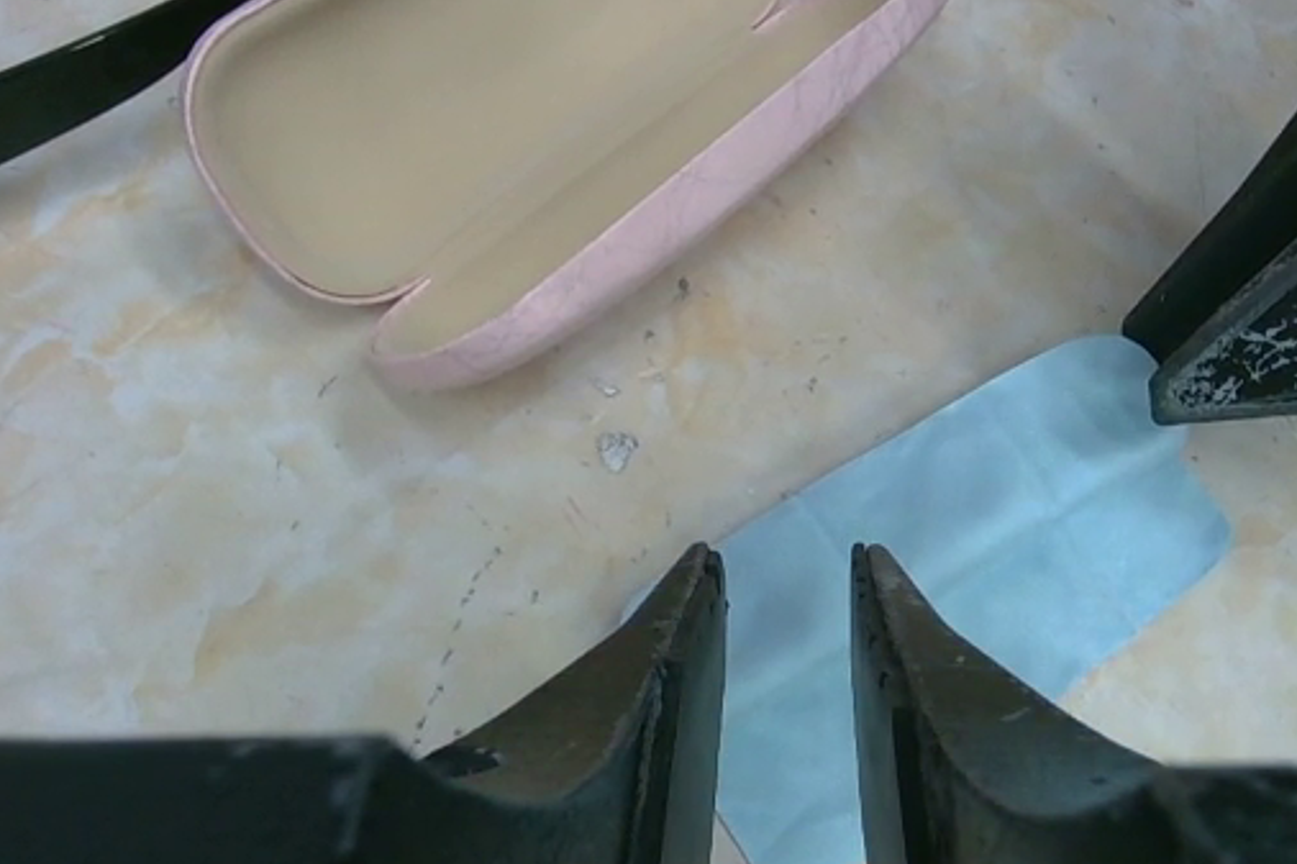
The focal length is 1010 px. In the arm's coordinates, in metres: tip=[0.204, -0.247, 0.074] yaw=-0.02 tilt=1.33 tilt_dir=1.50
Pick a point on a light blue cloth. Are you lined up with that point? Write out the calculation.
Light blue cloth: at (1052, 519)
Spot straight below the gripper: (736, 668)
Error right in the image ≈ 0.071 m
Error up in the image ≈ 0.037 m
Image right, in the arm's axes = (cos(yaw), sin(yaw)) = (cos(-0.02), sin(-0.02)) = (1.000, -0.020)
Image up, in the arm's axes = (-sin(yaw), cos(yaw)) = (0.020, 1.000)
Move = error right · image right + error up · image up = 0.071 · (1.000, -0.020) + 0.037 · (0.020, 1.000) = (0.072, 0.036) m
New position = tip + move = (0.204, -0.247) + (0.072, 0.036) = (0.276, -0.211) m
Distance to move = √(0.072² + 0.036²) = 0.080 m
Lined up (within 0.02 m)? 0.080 ≥ 0.02, so no
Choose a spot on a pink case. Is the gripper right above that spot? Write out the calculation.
Pink case: at (488, 114)
Spot straight below the gripper: (736, 668)
Error right in the image ≈ -0.062 m
Error up in the image ≈ 0.120 m
Image right, in the arm's axes = (cos(yaw), sin(yaw)) = (cos(-0.02), sin(-0.02)) = (1.000, -0.020)
Image up, in the arm's axes = (-sin(yaw), cos(yaw)) = (0.020, 1.000)
Move = error right · image right + error up · image up = -0.062 · (1.000, -0.020) + 0.120 · (0.020, 1.000) = (-0.060, 0.121) m
New position = tip + move = (0.204, -0.247) + (-0.060, 0.121) = (0.144, -0.126) m
Distance to move = √((-0.060)² + 0.121²) = 0.135 m
Lined up (within 0.02 m)? 0.135 ≥ 0.02, so no
